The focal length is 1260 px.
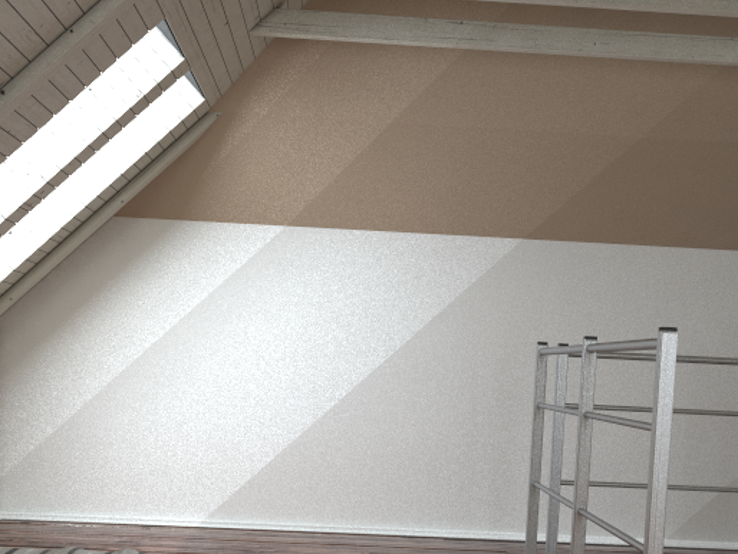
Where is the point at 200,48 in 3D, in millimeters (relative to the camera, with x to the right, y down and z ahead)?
(-558, -747, 4394)

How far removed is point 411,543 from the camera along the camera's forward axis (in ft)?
16.8

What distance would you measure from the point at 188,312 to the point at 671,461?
2174 mm

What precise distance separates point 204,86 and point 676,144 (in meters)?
1.90

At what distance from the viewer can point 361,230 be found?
5450mm

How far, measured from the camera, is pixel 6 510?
210 inches

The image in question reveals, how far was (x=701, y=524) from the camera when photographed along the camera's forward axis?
212 inches

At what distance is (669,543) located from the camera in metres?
5.36

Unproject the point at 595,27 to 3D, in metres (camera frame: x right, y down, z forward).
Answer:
(0.86, -0.93, 4.97)

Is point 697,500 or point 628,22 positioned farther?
point 697,500

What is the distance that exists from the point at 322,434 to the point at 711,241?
1.86 meters

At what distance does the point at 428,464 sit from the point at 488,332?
2.04 feet

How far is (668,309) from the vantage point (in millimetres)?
5457

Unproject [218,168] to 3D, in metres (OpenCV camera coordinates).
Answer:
(-0.61, -0.43, 5.30)

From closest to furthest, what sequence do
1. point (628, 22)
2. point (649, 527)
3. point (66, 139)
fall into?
1. point (649, 527)
2. point (66, 139)
3. point (628, 22)

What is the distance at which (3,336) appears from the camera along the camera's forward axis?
538 centimetres

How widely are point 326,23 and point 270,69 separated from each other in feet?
1.56

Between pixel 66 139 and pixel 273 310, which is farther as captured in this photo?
pixel 273 310

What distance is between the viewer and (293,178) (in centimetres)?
532

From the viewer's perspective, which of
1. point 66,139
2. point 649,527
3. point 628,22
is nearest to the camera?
point 649,527

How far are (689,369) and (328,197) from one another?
5.64ft

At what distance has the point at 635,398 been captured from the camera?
17.8ft
